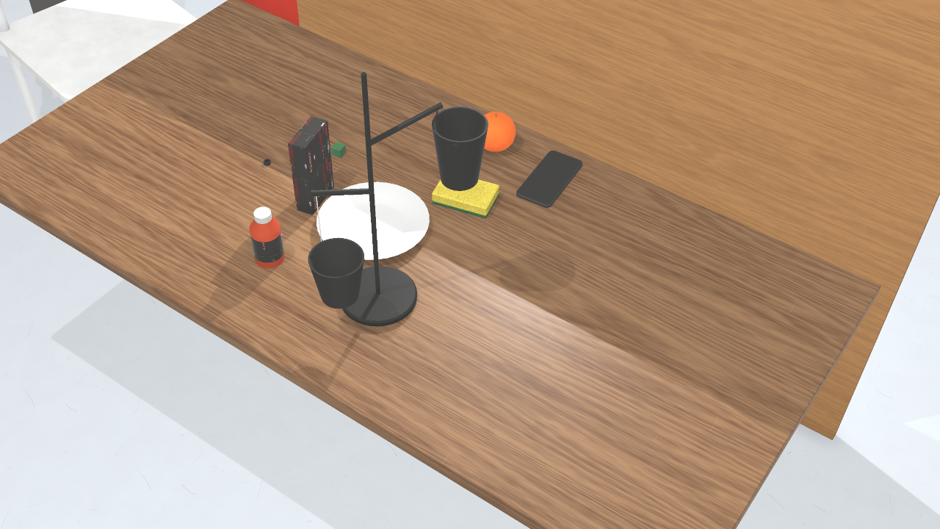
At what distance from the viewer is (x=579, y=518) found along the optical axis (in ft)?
5.349

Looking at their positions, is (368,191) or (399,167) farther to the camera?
(399,167)

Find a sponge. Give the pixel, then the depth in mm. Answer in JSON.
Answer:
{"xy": [468, 199], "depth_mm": 2071}

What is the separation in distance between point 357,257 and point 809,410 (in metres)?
1.320

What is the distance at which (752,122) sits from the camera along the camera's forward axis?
2.199m

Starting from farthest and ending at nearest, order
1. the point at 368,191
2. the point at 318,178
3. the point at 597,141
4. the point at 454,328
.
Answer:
the point at 597,141
the point at 318,178
the point at 454,328
the point at 368,191

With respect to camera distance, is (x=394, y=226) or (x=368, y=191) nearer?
(x=368, y=191)

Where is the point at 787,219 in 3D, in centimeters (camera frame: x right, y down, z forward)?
(66.1, -9.4, 229.3)

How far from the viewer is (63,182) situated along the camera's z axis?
2.127 meters

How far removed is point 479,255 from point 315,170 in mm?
340

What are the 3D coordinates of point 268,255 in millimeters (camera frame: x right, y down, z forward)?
(-357, -16, 1952)

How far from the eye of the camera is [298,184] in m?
2.030

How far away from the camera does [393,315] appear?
188.4 cm

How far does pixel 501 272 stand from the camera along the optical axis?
1.979m

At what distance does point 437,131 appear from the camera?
1699 mm

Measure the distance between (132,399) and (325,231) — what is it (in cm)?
93.0

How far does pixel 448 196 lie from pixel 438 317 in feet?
0.919

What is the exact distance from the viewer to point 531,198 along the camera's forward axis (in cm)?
210.3
